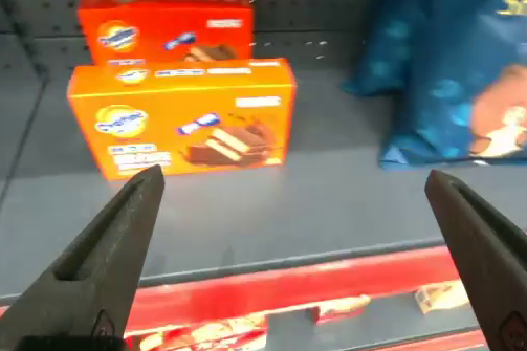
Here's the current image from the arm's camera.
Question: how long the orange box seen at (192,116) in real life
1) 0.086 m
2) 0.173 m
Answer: 2

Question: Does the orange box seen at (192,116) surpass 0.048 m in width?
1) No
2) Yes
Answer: 2

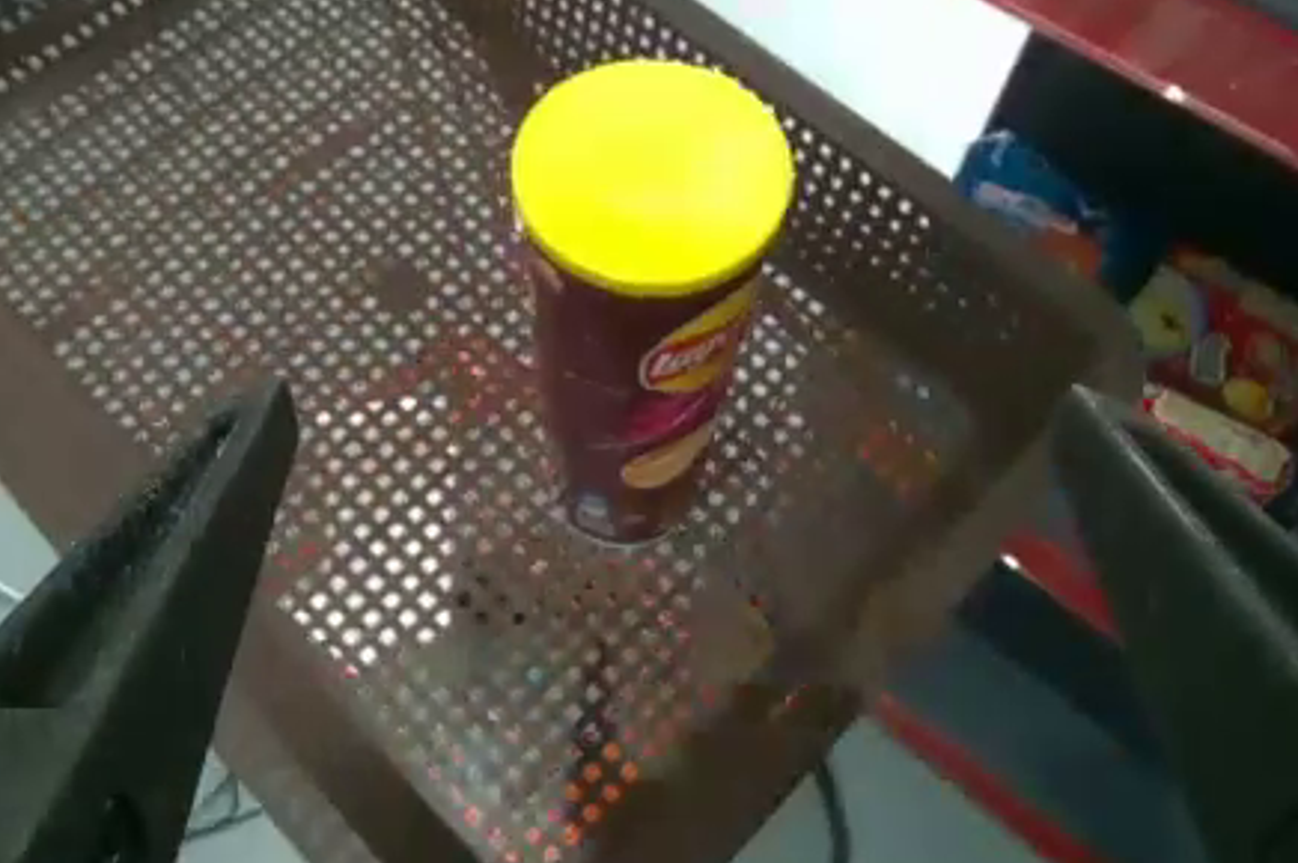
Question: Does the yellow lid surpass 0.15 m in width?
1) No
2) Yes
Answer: 1

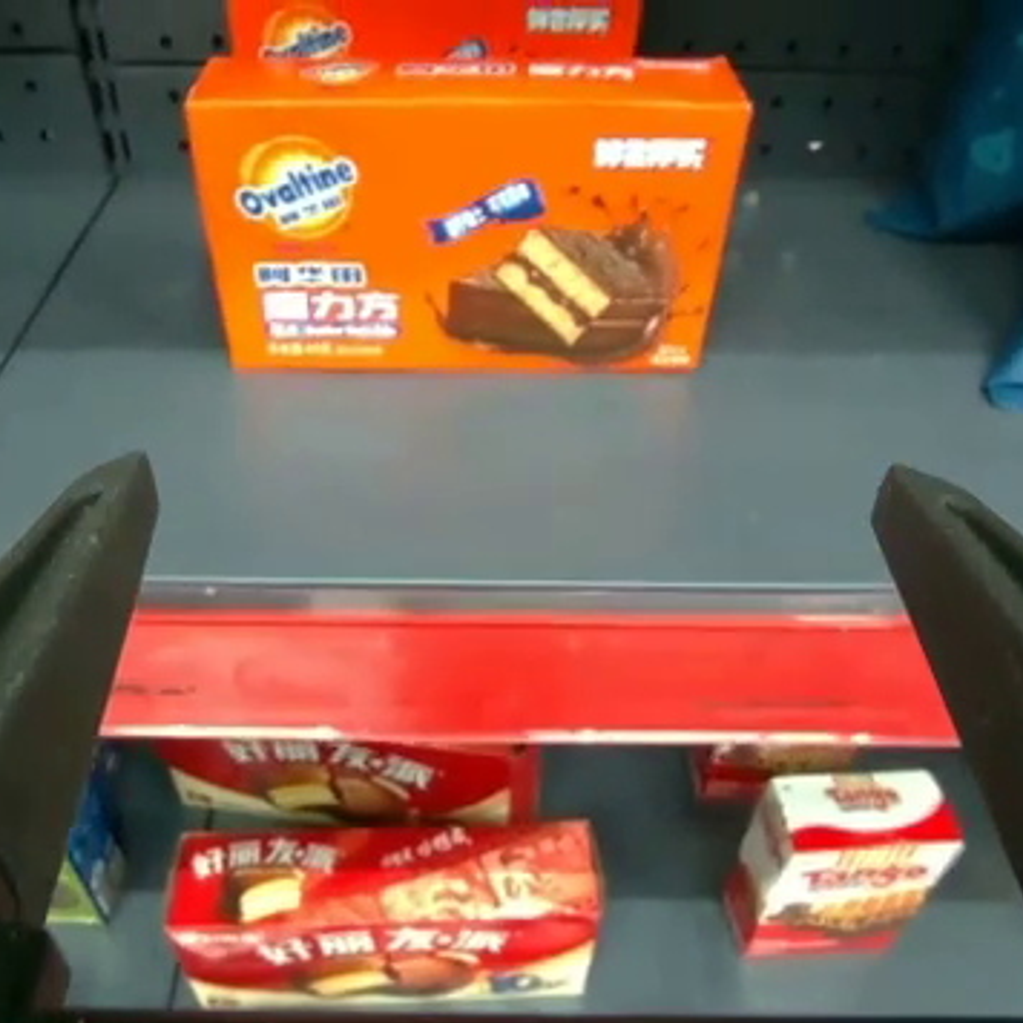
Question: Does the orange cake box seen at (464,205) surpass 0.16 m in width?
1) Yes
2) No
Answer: 2

